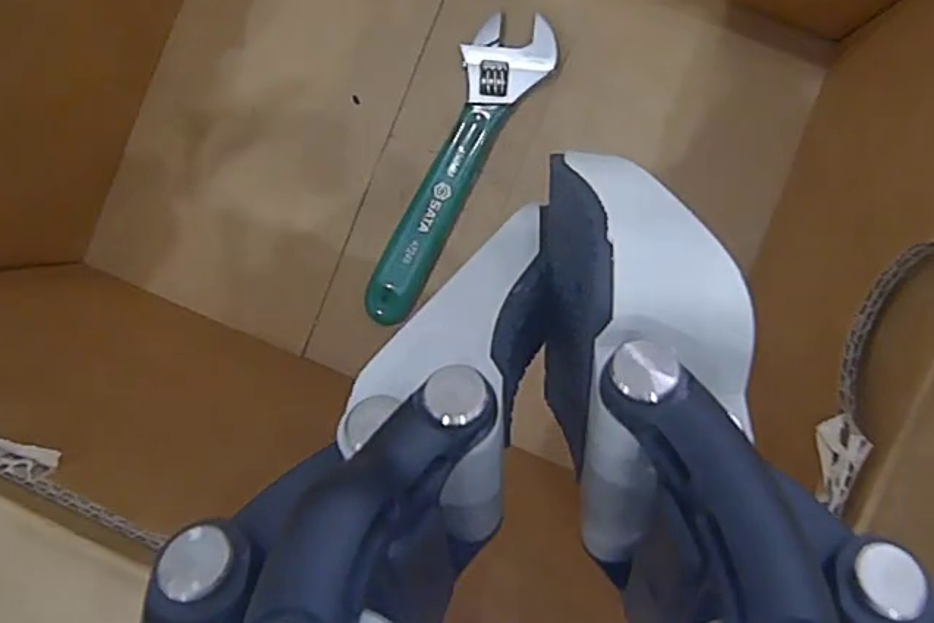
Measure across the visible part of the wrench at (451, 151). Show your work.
True span: about 13.0 cm
Edges: (364, 299), (514, 47)
Span in the image = sqrt((514 - 364)^2 + (299 - 47)^2) = 293 px
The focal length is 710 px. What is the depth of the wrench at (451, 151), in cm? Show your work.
Depth = focal length * true span / span in the image = 710 * 13.0 / 293 = 31.5 cm
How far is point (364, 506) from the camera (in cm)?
7.1
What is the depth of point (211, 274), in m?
0.32
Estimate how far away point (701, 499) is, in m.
0.07
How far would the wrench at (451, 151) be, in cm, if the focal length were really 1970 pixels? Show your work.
Depth = focal length * true span / span in the image = 1970 * 13.0 / 293 = 87.4 cm
